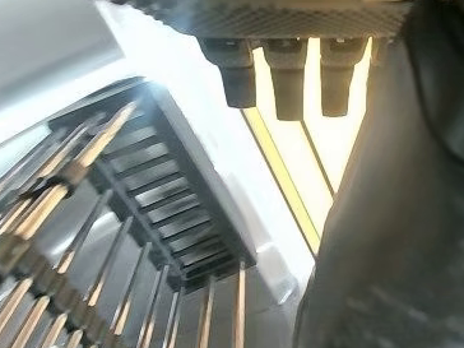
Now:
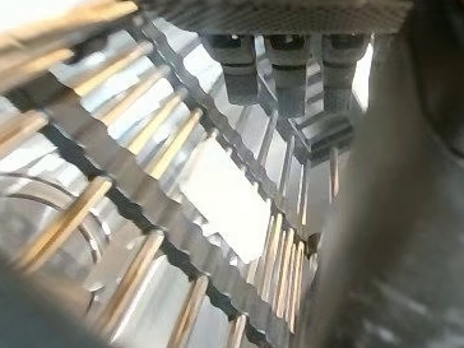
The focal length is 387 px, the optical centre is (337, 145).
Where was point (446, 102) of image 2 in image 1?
on the gripper
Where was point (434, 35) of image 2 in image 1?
on the gripper
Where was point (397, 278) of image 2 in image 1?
on the gripper
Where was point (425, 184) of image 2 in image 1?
on the gripper
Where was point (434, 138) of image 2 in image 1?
on the gripper
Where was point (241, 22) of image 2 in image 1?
on the gripper
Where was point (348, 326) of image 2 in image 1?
on the gripper
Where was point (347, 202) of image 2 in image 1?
on the gripper
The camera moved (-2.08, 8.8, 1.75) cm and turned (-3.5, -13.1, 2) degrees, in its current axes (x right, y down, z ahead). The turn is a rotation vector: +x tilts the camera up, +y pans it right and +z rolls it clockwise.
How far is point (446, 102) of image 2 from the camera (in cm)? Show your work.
Same point in image 1: it moves with the camera, so can't triangulate
Depth ≈ 4.9 cm
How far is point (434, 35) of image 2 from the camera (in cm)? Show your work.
Same point in image 1: it moves with the camera, so can't triangulate
Depth ≈ 5.3 cm
